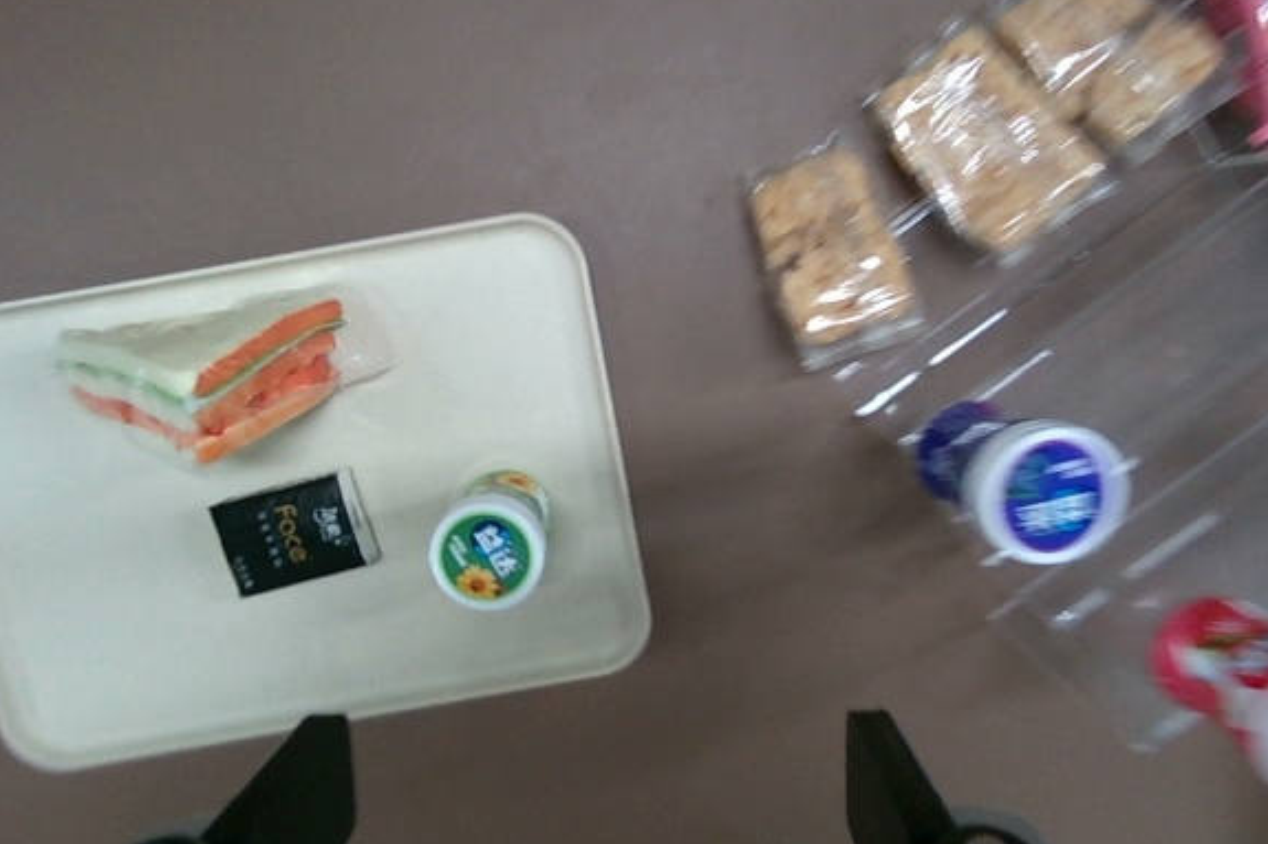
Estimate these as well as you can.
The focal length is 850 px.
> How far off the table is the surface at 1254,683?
approximately 8 inches
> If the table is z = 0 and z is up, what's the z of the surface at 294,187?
approximately 0 inches
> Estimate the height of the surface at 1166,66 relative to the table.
approximately 2 inches
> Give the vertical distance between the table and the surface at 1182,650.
approximately 6 inches
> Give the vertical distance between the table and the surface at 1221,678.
approximately 7 inches
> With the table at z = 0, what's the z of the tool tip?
approximately 13 inches
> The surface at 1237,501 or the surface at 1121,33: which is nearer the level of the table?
the surface at 1237,501
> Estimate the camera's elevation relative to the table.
approximately 19 inches
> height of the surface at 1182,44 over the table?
approximately 2 inches
